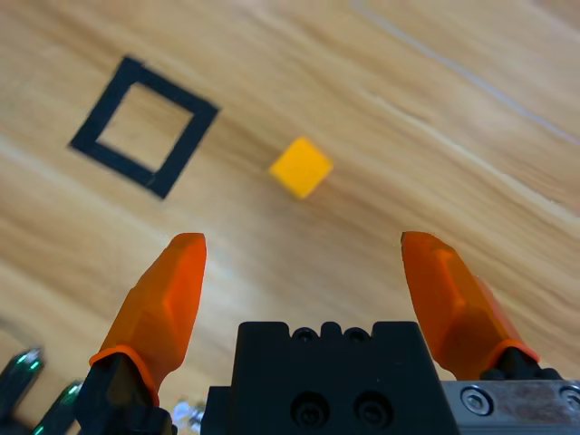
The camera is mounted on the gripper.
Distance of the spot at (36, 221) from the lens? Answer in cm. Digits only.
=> 32.0
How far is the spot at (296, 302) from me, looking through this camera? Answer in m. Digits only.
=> 0.334
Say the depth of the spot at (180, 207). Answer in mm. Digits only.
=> 329
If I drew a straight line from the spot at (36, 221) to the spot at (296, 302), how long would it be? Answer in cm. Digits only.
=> 24.9
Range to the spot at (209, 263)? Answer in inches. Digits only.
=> 13.0
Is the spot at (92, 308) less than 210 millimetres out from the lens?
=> no
